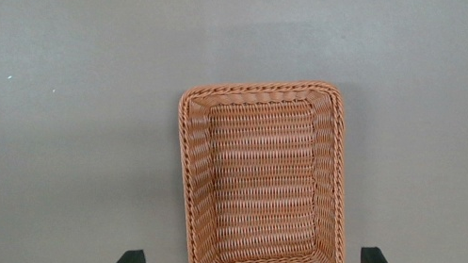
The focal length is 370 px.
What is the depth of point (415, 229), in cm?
63.5
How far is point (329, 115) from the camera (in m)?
0.56
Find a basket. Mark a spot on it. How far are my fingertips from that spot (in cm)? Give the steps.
Where the fingertips would meet: pixel (254, 254), depth ≈ 16.4 cm
Basket: pixel (262, 143), depth ≈ 60.3 cm
Ahead = object depth - fingertip depth = 60.3 - 16.4 = 43.9 cm
Right of the fingertips ≈ -1.5 cm
Down from the fingertips ≈ -2.4 cm
Total distance = sqrt(ahead^2 + right^2 + down^2) = sqrt(43.9^2 + (-1.5)^2 + (-2.4)^2) = 44.0 cm
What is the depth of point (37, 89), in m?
0.58
